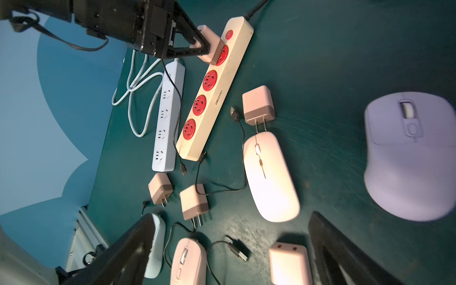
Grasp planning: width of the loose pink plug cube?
approximately 1.7 inches
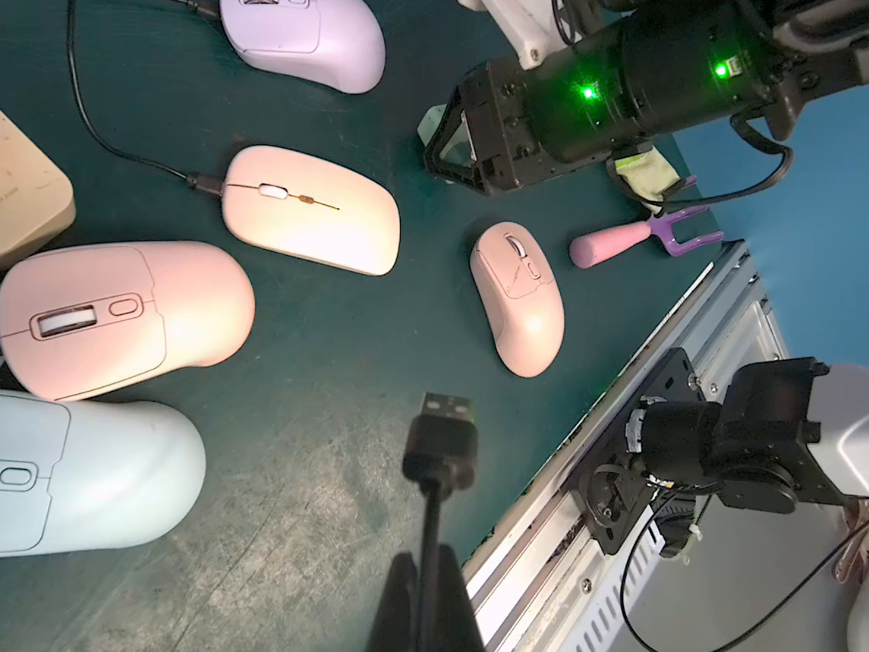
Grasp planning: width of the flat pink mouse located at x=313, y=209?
approximately 2.2 inches
